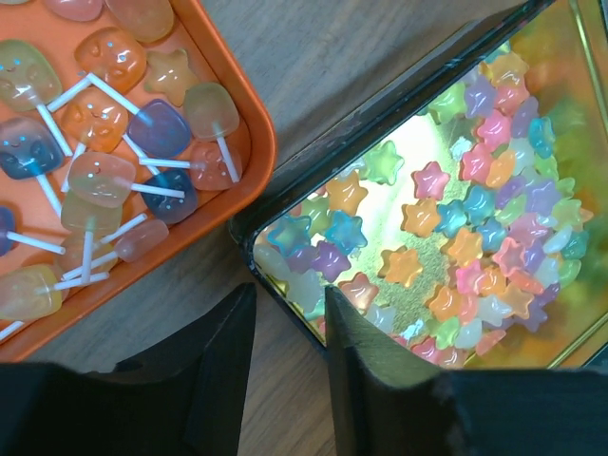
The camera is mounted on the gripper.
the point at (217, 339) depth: 8.8 cm
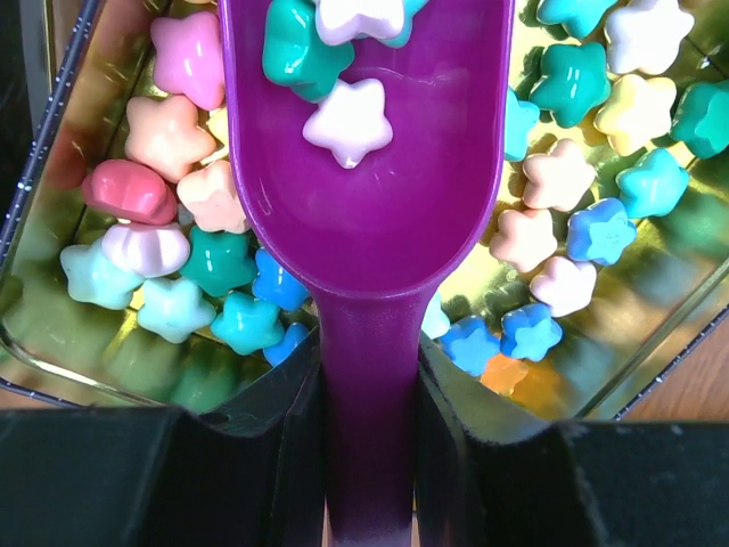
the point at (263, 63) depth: 9.7 cm
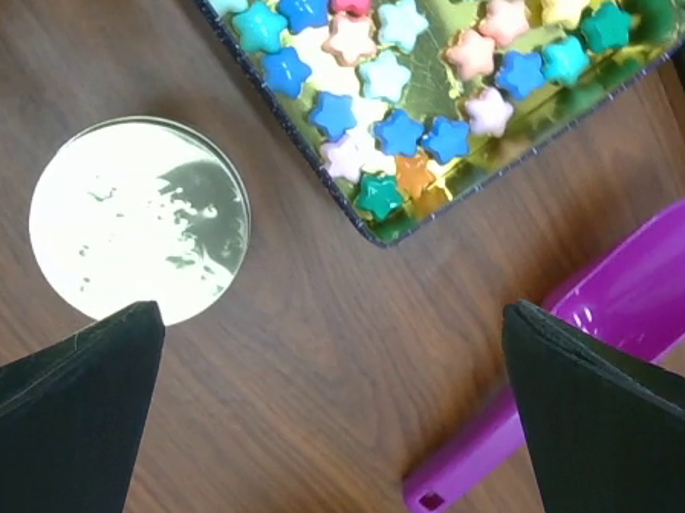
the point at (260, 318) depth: 31.9 cm
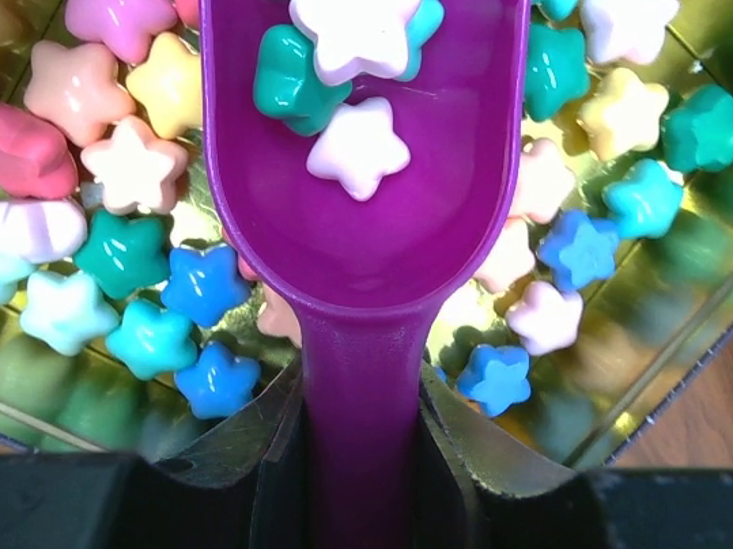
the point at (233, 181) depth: 10.0 cm
